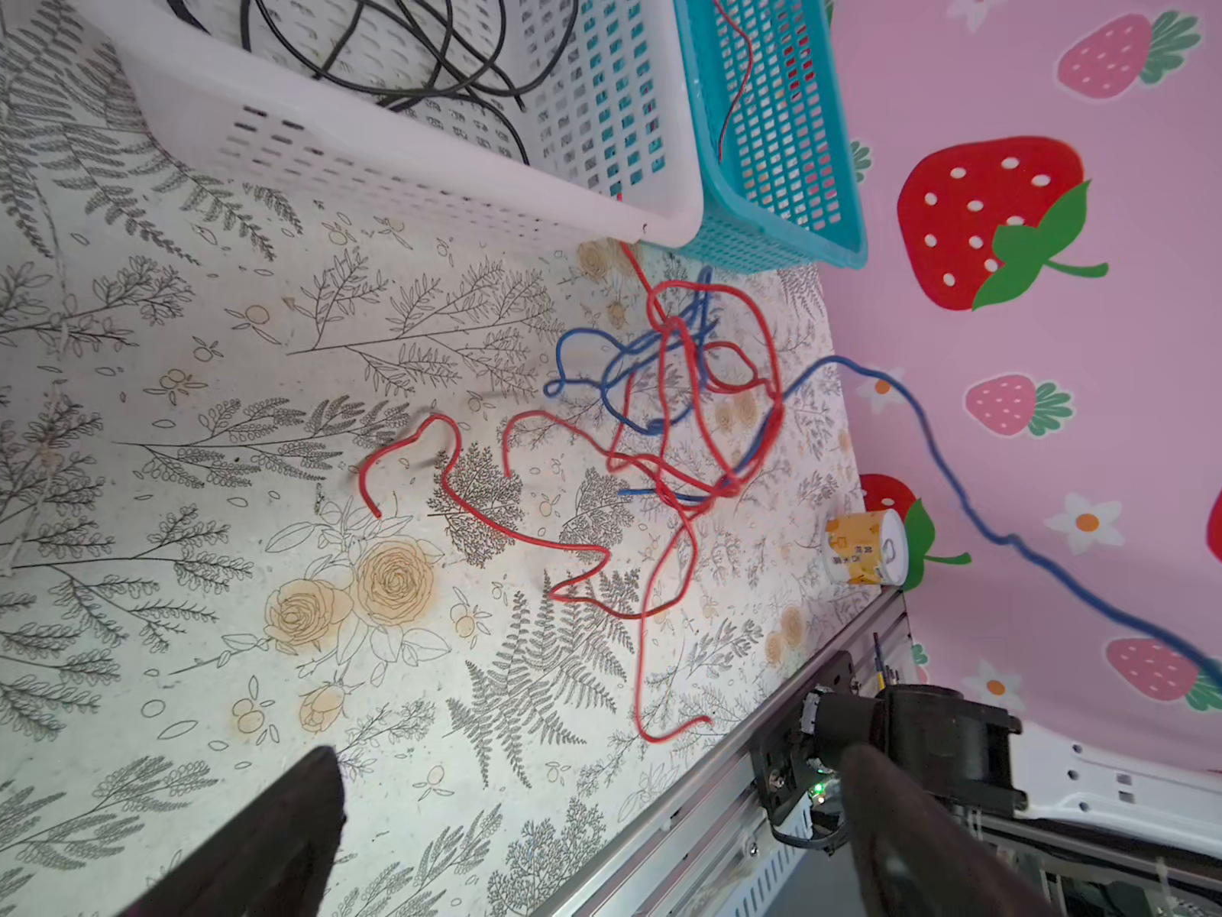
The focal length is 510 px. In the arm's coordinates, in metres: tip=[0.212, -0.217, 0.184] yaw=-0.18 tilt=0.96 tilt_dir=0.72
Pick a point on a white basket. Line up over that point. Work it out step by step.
White basket: pixel (594, 131)
Spot straight below the gripper: (319, 684)
Gap right in the picture ≈ 0.104 m
Gap up in the picture ≈ 0.289 m
Picture right, in the arm's axes = (cos(yaw), sin(yaw)) = (cos(-0.18), sin(-0.18)) = (0.984, -0.179)
Picture up, in the arm's axes = (-sin(yaw), cos(yaw)) = (0.179, 0.984)
Move = gap right × picture right + gap up × picture up = 0.104 × (0.984, -0.179) + 0.289 × (0.179, 0.984) = (0.154, 0.266) m
Goal = tip + move = (0.212, -0.217) + (0.154, 0.266) = (0.366, 0.049) m
Distance to move = √(0.154² + 0.266²) = 0.307 m
Lined up to begin with (within 0.02 m)? 0.307 ≥ 0.02, so no
